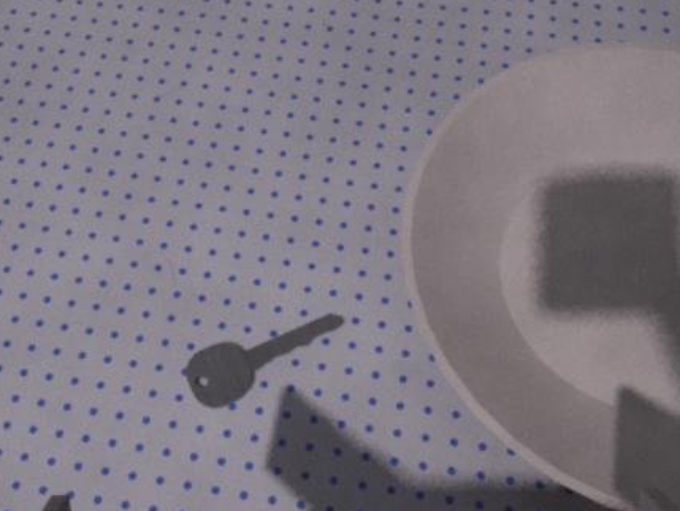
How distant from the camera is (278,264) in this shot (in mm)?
236

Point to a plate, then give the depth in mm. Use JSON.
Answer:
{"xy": [617, 273], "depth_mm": 235}

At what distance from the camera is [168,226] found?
0.240 m

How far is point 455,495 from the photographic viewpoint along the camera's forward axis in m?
0.205

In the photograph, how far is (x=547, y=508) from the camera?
205 millimetres

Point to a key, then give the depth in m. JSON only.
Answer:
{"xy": [240, 365], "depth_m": 0.216}

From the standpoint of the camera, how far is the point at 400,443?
0.693 feet

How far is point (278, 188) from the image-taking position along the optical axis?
0.249 metres

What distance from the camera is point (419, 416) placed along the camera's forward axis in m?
0.215

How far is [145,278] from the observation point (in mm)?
231
